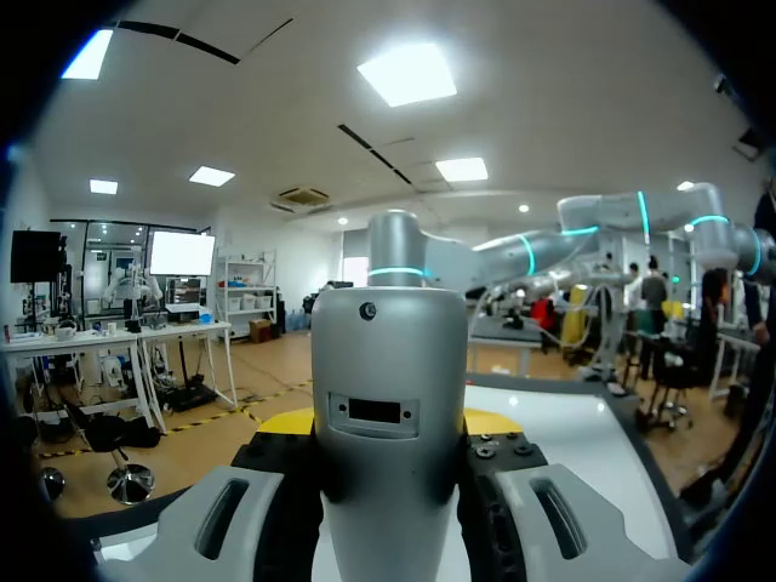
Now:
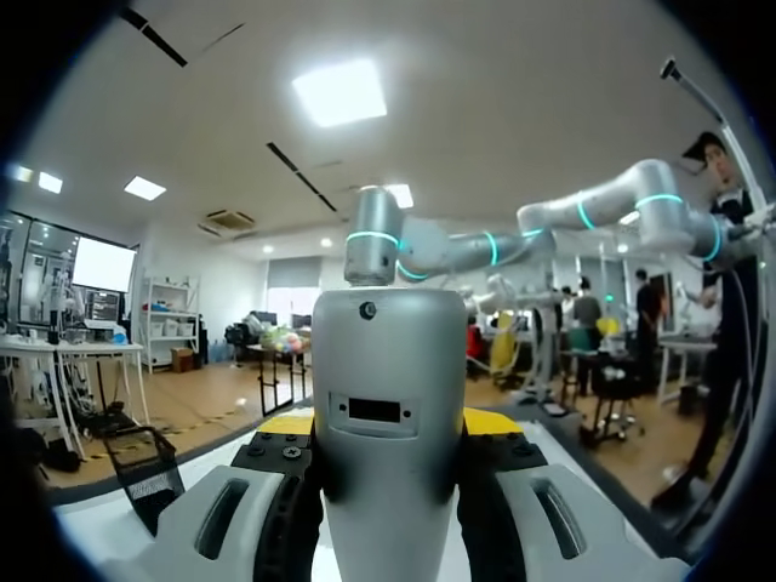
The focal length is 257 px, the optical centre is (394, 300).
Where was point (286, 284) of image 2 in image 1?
[361, 253]
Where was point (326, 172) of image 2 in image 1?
[400, 148]
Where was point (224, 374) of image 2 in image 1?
[302, 342]
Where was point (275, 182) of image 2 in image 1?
[349, 160]
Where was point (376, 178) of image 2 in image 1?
[450, 153]
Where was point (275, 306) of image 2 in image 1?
[351, 275]
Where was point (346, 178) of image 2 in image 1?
[420, 153]
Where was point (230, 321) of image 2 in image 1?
[308, 292]
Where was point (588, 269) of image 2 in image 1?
[657, 247]
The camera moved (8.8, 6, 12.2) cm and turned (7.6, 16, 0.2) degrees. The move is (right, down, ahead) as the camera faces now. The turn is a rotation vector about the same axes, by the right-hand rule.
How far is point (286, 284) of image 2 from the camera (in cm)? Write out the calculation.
Same point in image 1: (361, 253)
Lens distortion: small
Corrected for the turn = (361, 253) rotated by (-7.6, -16, -0.2) degrees = (284, 286)
Shift in x = 284 − 286 = -2 px, too small to triangulate
Estimated depth ≈ 533.4 cm
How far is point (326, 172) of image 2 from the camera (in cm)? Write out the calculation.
Same point in image 1: (400, 148)
Lens distortion: too large to triangulate
Estimated depth ≈ 259.8 cm
